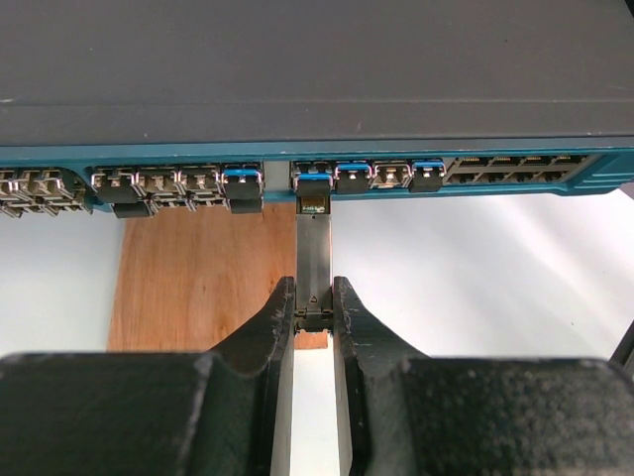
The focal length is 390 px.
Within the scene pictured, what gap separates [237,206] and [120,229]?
1.098 feet

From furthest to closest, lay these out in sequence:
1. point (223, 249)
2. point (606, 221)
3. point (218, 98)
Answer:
point (606, 221) > point (223, 249) > point (218, 98)

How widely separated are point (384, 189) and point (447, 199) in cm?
36.8

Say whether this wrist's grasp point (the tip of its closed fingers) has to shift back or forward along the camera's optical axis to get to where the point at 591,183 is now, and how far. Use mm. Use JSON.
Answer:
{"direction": "forward", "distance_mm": 27}

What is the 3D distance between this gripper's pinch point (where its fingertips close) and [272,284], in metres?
0.28

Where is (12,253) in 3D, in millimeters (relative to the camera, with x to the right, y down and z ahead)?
(-324, 13, 402)

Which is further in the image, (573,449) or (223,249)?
(223,249)

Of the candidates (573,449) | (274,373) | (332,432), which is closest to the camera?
(573,449)

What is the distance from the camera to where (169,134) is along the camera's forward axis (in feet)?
0.42

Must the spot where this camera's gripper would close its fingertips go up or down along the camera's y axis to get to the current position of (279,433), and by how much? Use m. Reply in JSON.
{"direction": "down", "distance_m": 0.019}

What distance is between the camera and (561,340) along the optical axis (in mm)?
452

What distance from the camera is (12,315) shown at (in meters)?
0.38

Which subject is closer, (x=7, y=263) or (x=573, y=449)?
(x=573, y=449)

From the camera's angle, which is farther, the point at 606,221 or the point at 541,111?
the point at 606,221

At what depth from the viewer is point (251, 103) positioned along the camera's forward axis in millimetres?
137

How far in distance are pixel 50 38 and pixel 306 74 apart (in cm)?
9.3

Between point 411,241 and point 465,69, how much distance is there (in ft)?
1.08

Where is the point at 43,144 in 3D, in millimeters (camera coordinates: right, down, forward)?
(-90, -31, 124)

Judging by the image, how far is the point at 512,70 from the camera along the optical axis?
6.08 inches

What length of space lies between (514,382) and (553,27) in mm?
190

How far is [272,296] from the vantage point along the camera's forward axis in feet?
0.41

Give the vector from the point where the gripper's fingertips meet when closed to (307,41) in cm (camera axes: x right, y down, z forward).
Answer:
(-0.3, -9.5, 0.0)

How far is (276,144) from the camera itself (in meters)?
0.13

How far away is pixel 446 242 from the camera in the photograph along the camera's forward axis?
476 mm

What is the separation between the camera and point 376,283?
446mm

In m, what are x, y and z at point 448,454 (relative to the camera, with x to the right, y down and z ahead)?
(0.010, 0.016, 0.029)

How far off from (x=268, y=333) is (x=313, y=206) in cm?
6.4
